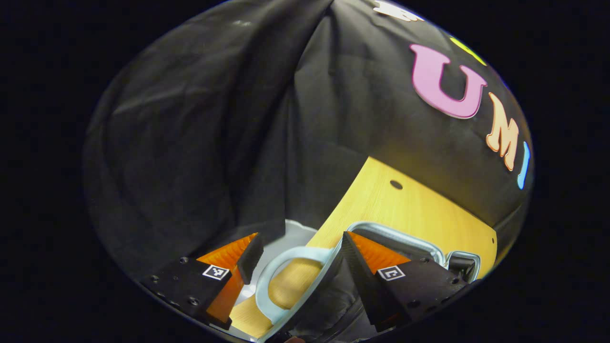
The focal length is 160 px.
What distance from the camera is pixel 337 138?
61.1 cm

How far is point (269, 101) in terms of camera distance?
0.484 m

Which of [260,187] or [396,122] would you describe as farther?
[260,187]

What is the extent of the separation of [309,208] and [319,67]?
2.811ft

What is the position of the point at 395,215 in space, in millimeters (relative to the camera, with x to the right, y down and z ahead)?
(229, 117, 326)

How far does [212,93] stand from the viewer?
0.291 m

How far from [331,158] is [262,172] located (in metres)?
0.316

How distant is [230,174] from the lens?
532 millimetres

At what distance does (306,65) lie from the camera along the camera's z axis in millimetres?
456

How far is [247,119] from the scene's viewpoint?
1.515 ft

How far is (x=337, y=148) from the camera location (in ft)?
2.082

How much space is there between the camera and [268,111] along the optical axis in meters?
0.515

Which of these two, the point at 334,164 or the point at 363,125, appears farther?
the point at 334,164

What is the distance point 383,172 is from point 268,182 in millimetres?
511

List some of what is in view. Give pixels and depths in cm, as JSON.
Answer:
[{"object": "suitcase", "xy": [405, 236], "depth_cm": 18.7}, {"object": "bench", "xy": [405, 209], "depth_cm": 35.0}]

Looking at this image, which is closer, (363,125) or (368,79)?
(368,79)

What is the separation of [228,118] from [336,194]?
0.622 metres

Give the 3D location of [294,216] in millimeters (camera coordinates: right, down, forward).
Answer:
(-73, 326, 1016)
